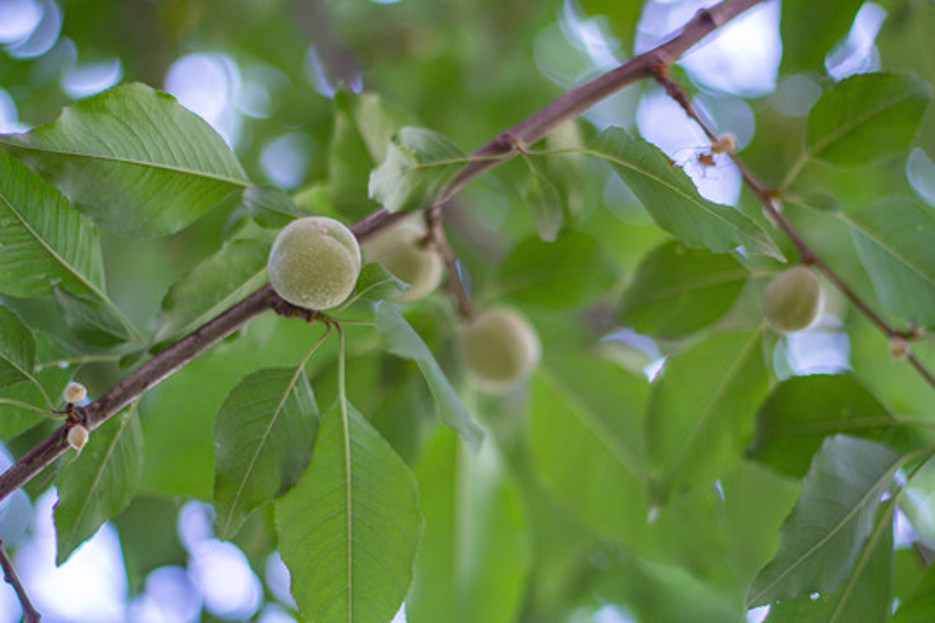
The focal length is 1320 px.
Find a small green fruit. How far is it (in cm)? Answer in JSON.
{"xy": [314, 262], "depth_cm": 36.0}
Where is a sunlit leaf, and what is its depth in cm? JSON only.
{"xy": [679, 198], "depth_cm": 37.1}
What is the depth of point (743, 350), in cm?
47.2
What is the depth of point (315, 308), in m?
0.370
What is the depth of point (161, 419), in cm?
51.8
